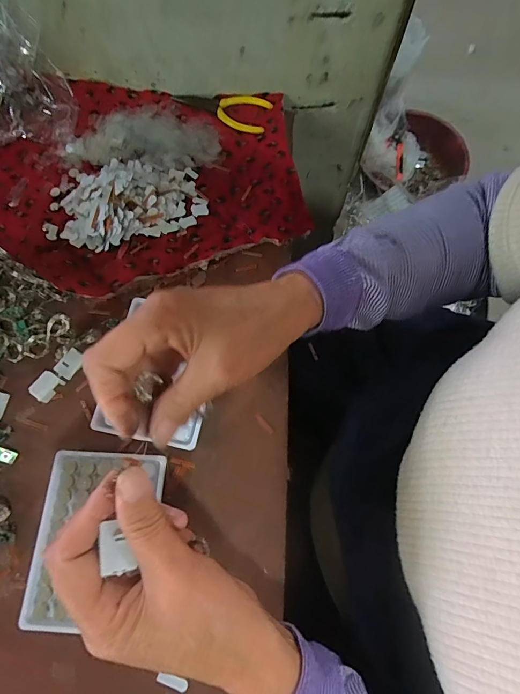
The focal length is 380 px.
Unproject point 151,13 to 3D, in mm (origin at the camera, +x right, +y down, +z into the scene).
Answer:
(-112, -345, 394)

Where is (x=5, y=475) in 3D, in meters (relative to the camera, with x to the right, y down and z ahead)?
(-0.225, 0.113, 0.336)

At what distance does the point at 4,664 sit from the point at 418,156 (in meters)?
1.622

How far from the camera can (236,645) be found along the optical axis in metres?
0.198

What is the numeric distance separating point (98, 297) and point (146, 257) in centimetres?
6.4

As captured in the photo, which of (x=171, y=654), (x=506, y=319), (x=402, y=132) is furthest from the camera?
(x=402, y=132)

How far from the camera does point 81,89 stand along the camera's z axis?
468mm

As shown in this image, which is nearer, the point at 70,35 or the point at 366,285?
the point at 366,285

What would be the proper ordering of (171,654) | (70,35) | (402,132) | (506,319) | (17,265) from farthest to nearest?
(402,132), (70,35), (17,265), (506,319), (171,654)

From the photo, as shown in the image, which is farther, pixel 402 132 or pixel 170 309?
pixel 402 132

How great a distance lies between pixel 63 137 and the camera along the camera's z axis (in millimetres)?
449

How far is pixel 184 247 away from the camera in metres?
0.401

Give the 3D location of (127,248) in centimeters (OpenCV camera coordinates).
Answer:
(-13.9, -10.3, 39.9)

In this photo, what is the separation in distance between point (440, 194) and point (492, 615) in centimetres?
29.2

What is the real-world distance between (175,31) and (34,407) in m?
0.419

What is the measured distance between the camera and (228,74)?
45.5 centimetres

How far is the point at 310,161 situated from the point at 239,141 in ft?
0.534

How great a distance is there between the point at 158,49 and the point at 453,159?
1.388m

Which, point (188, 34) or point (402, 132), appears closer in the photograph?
point (188, 34)

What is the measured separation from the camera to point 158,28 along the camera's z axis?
0.407 m

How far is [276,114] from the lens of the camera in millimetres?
459

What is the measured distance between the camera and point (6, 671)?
0.288 meters

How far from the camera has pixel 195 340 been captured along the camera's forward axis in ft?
0.704
